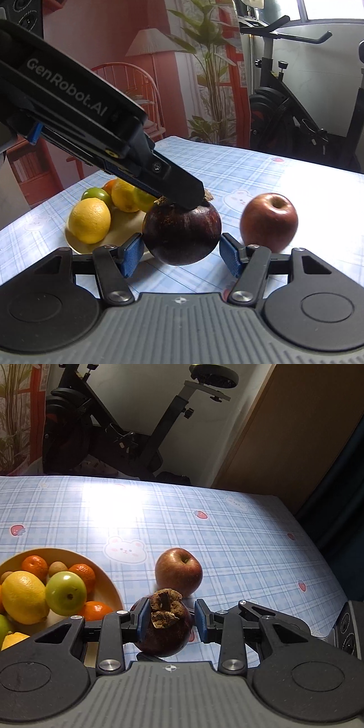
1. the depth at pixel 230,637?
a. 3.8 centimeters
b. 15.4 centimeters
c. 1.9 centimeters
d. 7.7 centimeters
d
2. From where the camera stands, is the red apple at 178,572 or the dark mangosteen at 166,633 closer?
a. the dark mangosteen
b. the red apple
a
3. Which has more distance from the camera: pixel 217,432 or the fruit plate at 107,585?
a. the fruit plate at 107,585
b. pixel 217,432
b
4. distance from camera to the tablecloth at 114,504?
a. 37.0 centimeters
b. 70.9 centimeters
a
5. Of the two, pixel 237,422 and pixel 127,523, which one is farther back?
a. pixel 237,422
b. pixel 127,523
a
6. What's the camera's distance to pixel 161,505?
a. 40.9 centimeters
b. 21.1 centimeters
a
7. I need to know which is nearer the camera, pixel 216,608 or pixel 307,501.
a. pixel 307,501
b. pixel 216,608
b
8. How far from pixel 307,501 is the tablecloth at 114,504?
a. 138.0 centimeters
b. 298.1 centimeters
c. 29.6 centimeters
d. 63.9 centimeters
d
